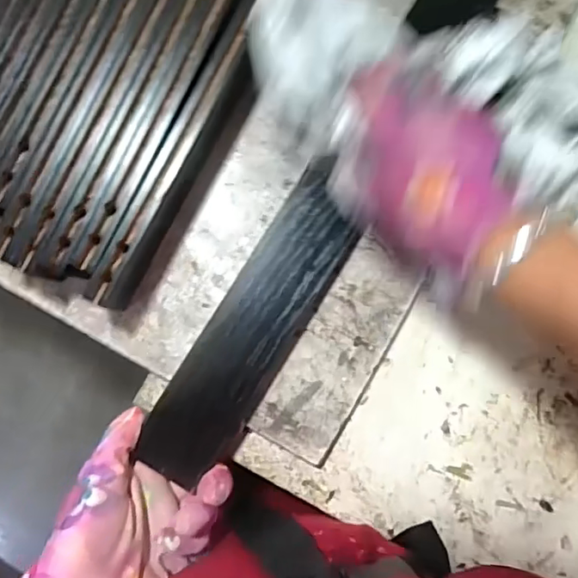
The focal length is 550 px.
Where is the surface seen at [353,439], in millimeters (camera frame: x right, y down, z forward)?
(45, 105, 383)

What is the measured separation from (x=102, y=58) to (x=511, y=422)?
0.361 meters

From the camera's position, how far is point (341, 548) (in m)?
0.310

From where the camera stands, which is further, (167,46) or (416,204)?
(167,46)

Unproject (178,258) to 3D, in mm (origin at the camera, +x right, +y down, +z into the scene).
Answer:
(-74, -21, 370)

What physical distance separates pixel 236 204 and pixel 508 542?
0.993 ft

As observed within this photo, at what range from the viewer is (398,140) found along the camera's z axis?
0.297 metres

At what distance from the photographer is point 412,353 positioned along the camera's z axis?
0.390m

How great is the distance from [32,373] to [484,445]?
3.992 ft

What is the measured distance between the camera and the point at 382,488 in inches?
15.03

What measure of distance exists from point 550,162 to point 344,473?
241 mm

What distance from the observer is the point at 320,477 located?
380mm

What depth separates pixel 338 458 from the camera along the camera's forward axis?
0.382 meters

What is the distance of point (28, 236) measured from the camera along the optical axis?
319 mm

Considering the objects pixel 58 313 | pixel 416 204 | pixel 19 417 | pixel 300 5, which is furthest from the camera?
pixel 19 417

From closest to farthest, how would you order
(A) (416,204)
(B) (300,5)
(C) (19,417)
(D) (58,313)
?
(A) (416,204)
(B) (300,5)
(D) (58,313)
(C) (19,417)

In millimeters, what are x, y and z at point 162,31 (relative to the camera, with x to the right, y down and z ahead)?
(-77, -156, 332)

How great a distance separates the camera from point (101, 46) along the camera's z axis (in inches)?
12.80

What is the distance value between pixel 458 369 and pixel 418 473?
0.255 ft

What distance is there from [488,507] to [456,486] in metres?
0.027

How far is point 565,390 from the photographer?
15.57 inches

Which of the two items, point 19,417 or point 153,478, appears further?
point 19,417

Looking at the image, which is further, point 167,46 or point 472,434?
point 472,434
